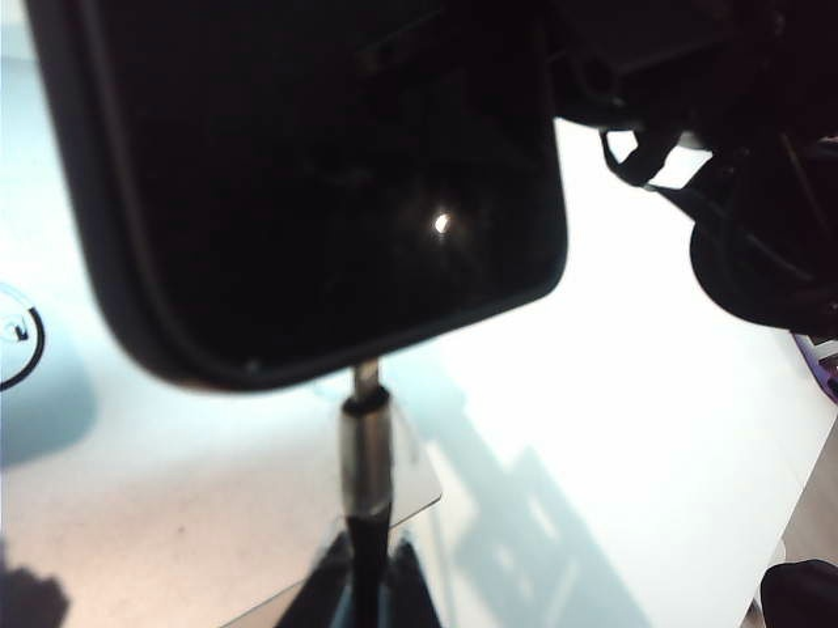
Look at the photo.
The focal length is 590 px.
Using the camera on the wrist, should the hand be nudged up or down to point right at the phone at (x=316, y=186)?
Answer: up
